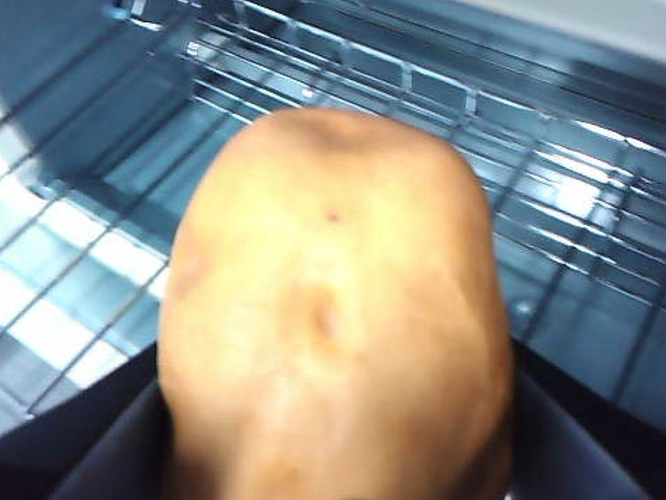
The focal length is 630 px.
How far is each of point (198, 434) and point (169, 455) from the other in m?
0.01

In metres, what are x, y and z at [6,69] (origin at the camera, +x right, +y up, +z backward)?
(-0.108, 0.060, -0.210)

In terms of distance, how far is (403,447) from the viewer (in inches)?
3.22

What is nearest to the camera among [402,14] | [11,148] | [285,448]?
[285,448]

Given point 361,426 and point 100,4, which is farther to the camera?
point 100,4

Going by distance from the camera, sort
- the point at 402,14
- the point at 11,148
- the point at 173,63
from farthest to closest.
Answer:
the point at 402,14 → the point at 173,63 → the point at 11,148

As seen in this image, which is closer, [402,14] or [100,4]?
[100,4]

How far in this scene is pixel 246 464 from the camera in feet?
0.27

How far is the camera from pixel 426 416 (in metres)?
0.08

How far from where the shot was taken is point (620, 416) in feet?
0.31

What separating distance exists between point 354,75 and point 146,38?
9.2 cm

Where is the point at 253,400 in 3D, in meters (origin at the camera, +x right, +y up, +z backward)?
(-0.010, -0.019, -0.083)

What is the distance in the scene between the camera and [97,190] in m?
0.25

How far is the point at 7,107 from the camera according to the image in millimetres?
217

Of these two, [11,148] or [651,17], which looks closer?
[651,17]

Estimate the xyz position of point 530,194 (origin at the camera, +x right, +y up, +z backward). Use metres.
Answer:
(0.082, 0.023, -0.260)

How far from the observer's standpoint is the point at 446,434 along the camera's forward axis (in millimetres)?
86

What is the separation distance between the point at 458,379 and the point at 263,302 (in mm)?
29

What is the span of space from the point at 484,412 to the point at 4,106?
0.20 metres

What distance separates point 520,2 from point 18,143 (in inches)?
7.49

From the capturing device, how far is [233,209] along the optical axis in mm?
93

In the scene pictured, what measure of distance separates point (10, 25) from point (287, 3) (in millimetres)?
149

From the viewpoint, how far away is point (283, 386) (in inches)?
3.23
